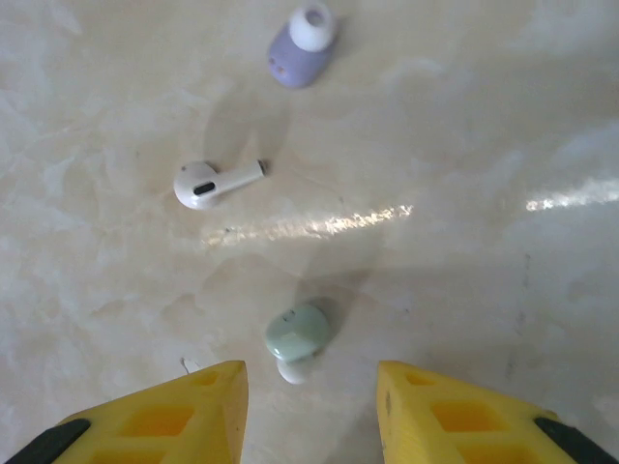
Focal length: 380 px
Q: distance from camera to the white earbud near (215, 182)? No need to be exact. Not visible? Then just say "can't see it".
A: About 123 millimeters.
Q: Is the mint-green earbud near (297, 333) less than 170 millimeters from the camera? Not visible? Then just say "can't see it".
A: Yep.
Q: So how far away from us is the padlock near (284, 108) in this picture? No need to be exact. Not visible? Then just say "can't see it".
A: can't see it
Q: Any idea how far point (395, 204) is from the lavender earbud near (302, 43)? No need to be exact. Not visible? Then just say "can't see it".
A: About 53 millimeters.
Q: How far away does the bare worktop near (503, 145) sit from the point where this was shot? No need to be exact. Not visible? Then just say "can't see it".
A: About 104 millimeters.
